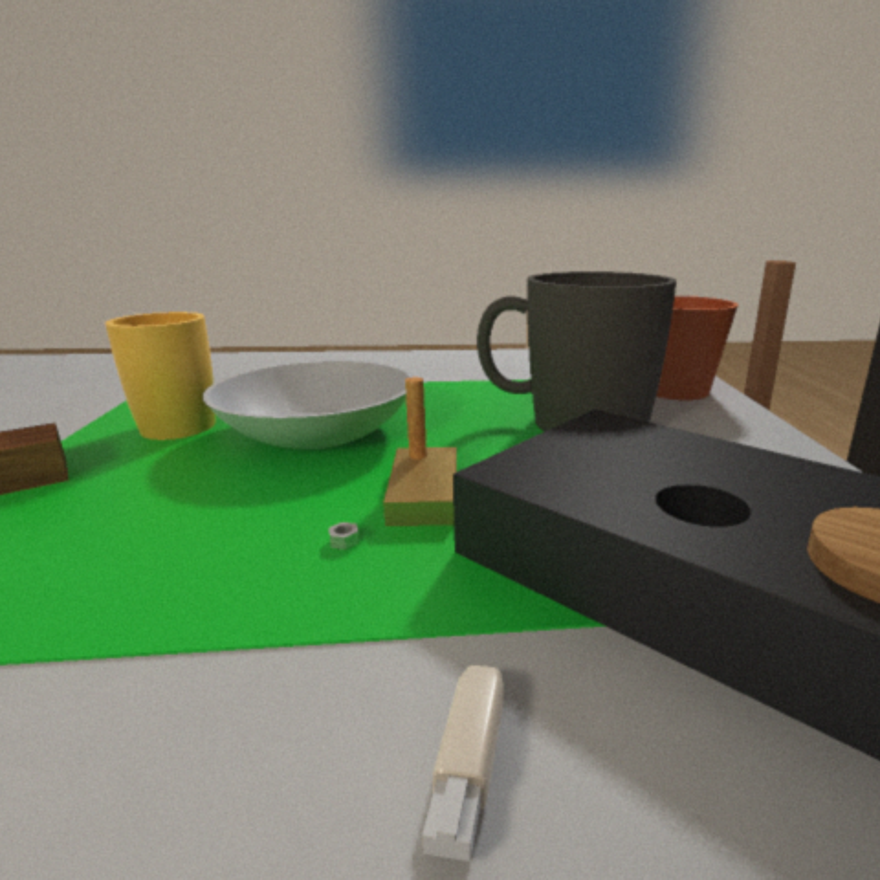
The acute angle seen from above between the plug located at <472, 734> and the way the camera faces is 14°.
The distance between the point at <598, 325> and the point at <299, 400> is 235 mm.
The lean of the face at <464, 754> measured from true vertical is 90°.
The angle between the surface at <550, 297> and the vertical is 1°.
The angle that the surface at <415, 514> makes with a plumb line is 0°.
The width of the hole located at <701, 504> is 35 mm.
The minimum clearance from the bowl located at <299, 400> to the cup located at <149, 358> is 7 mm.
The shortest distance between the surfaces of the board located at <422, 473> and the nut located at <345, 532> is 15 mm.
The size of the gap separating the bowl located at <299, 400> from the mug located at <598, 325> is 50 mm.
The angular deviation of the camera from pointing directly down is 69°.
